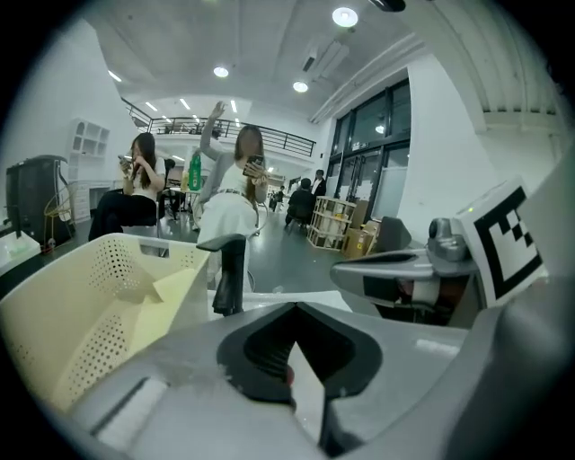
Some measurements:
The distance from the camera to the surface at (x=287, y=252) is 6 ft.
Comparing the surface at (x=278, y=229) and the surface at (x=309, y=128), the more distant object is the surface at (x=309, y=128).
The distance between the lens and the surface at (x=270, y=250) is 6 ft.
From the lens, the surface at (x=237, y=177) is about 3 ft away.
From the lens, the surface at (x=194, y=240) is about 5 ft away.
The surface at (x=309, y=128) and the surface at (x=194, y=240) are 19 ft apart.
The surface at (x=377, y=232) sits 6 ft from the camera.
